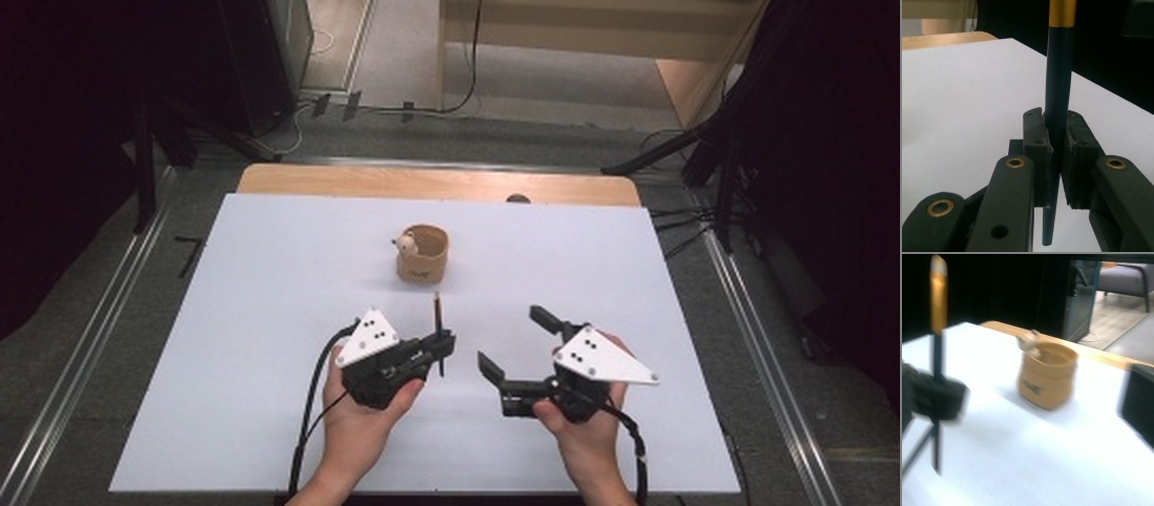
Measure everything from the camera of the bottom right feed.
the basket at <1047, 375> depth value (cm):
30
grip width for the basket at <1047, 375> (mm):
73
